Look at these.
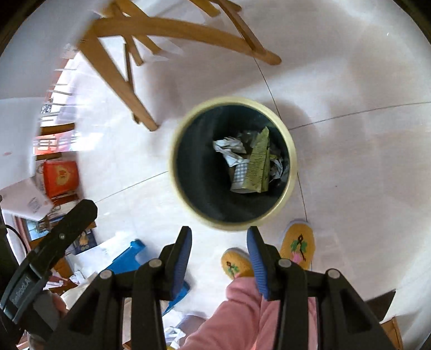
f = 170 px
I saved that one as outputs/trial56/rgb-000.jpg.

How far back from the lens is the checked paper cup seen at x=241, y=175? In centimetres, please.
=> 43.3
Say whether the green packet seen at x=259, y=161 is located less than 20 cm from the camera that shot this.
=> nope
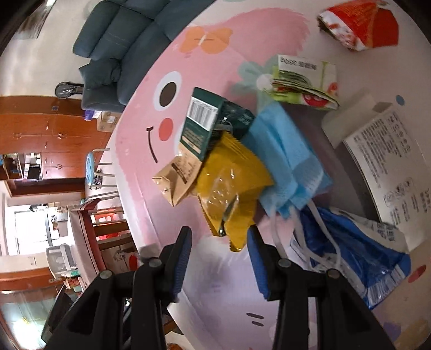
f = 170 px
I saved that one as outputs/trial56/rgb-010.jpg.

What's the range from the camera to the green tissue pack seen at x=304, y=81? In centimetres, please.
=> 11.5
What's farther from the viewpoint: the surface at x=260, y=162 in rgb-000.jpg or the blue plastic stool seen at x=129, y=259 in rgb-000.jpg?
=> blue plastic stool seen at x=129, y=259 in rgb-000.jpg
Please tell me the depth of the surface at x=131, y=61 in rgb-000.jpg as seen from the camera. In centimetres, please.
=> 64.5
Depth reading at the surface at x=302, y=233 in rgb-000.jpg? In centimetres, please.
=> 42.0
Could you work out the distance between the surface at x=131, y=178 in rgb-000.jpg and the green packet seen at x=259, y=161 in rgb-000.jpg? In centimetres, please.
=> 60.0
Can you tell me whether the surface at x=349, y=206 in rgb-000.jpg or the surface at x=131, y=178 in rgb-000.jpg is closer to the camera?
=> surface at x=349, y=206 in rgb-000.jpg
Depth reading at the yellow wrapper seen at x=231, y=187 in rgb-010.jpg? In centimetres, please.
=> 10.7
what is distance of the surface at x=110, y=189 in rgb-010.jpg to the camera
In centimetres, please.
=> 185.0
